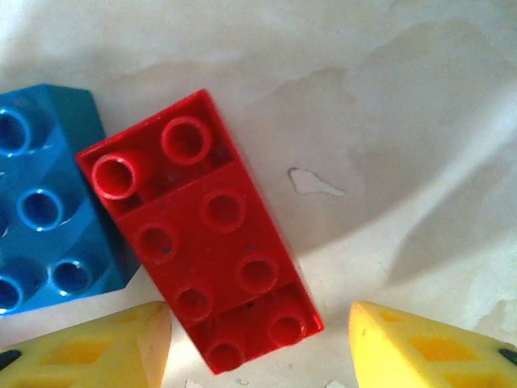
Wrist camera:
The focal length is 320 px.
estimated depth of the red brick at (x=201, y=234) ... 70mm.
fingertip centering move for the red brick at (x=201, y=234) ... Left 13mm / up 34mm.
